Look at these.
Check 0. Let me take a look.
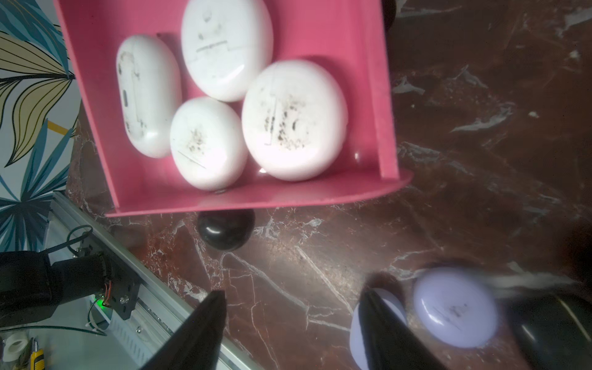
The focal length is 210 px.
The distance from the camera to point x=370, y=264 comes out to 19.0 centimetres.
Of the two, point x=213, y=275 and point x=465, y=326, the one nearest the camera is point x=465, y=326.
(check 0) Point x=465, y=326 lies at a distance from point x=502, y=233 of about 6.8 centimetres.
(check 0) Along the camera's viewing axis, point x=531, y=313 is 13.2 centimetres out.
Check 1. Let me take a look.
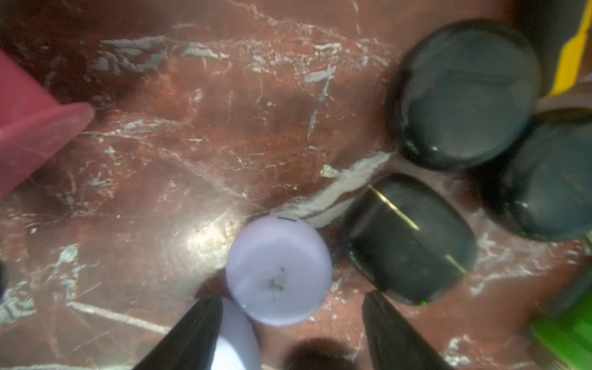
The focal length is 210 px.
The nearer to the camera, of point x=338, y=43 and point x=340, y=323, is point x=338, y=43.
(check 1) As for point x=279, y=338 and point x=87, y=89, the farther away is point x=279, y=338.
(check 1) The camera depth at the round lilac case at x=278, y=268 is 8.9 centimetres.
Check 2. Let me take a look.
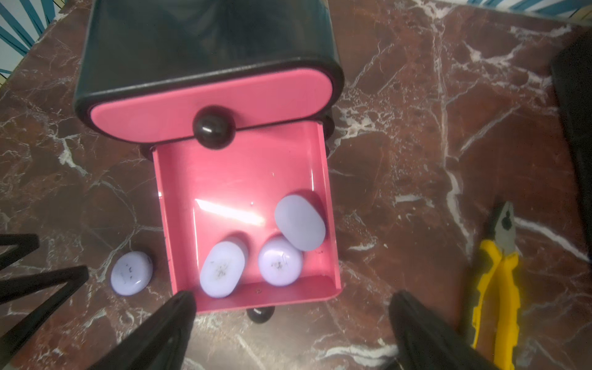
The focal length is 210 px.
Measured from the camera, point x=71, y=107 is 37.1 centimetres away.
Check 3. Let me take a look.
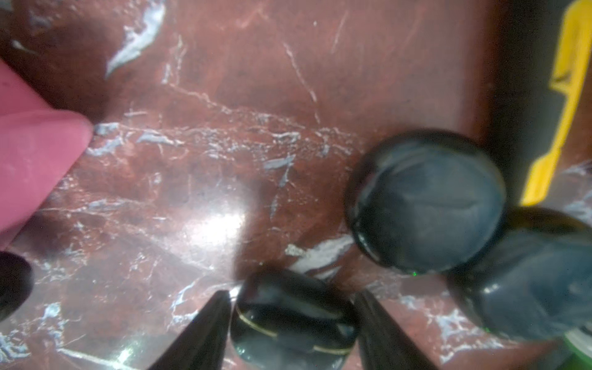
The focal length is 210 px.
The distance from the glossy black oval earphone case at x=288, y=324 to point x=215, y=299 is 3.1 centimetres.
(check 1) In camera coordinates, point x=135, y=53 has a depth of 9.0 centimetres.
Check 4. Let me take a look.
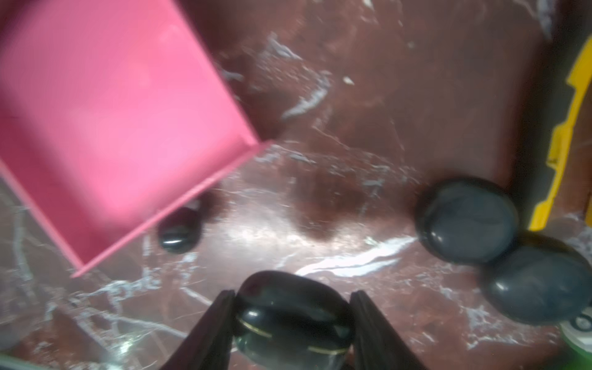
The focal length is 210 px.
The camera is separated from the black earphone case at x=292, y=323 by 8.3 centimetres.
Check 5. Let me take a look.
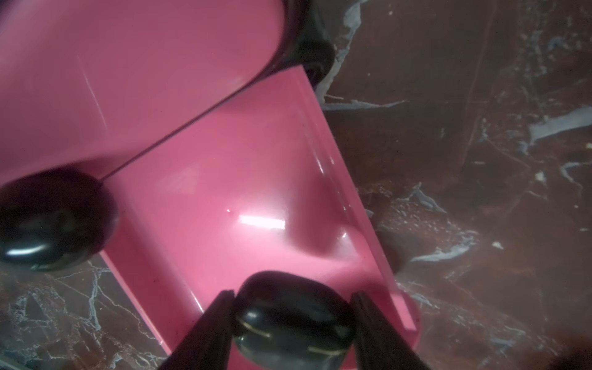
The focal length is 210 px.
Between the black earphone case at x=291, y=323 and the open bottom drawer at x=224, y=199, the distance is 9.1 centimetres.
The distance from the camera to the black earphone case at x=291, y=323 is 8.1 centimetres.
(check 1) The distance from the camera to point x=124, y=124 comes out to 9.8 centimetres.
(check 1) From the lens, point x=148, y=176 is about 10.4 centimetres away.
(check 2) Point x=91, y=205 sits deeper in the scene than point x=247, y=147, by 8.2 centimetres.
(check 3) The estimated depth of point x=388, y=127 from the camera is 7.7 centimetres.
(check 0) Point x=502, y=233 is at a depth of 15.1 centimetres.
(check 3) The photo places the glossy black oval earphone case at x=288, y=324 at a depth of 8.3 centimetres.
